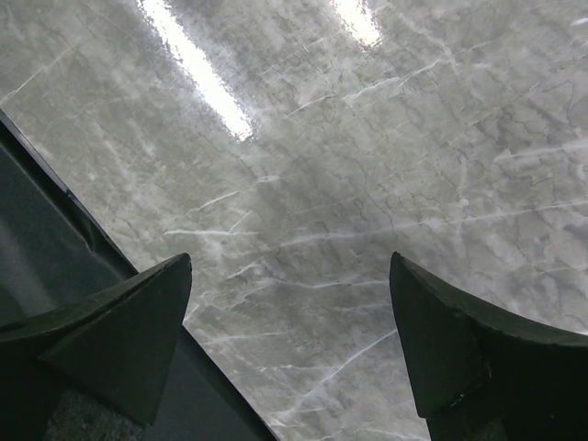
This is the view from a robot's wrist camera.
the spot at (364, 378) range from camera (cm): 22
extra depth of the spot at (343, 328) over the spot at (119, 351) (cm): 12
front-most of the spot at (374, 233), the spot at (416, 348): spot at (416, 348)
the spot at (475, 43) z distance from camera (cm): 16
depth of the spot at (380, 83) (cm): 17
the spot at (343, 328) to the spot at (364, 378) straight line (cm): 4
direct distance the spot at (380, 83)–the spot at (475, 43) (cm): 4
